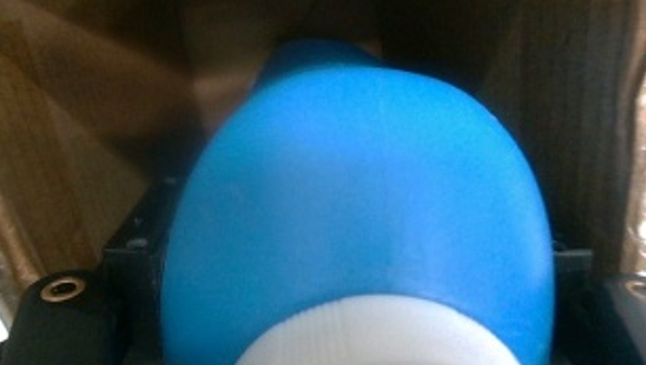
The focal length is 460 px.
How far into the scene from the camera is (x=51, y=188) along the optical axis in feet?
0.27

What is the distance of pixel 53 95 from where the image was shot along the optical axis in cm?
8.7

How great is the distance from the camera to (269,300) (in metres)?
0.06

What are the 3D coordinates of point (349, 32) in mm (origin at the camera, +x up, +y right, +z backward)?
(69, 12, -210)

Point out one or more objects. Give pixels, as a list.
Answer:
- blue bottle (359,224)

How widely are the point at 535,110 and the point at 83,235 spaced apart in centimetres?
8.1

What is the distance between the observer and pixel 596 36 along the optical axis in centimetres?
6.9

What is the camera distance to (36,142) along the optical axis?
0.256ft

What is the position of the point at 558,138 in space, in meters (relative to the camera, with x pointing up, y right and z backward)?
(0.006, 0.034, -0.069)

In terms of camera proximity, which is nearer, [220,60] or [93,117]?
[93,117]

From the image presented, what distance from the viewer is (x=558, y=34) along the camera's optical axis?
7.7 cm

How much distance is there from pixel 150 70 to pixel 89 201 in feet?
0.24

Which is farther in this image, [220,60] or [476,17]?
[220,60]

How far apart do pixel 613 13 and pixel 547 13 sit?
1.5 cm

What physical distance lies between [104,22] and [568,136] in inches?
4.45

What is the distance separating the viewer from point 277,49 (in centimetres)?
20.4

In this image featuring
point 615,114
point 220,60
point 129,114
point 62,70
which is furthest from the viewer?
point 220,60

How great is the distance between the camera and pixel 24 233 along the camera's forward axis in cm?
7.0
